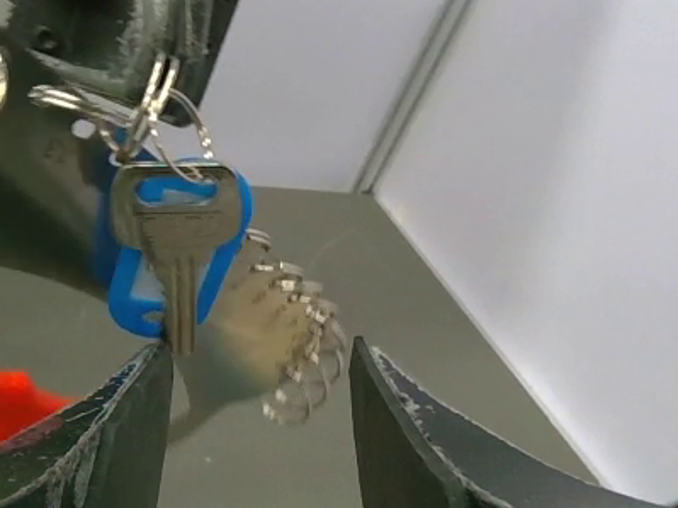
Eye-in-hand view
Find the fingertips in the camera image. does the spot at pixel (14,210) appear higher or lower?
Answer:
higher
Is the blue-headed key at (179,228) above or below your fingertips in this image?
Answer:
above
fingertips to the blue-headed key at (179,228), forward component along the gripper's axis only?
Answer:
0.3 in
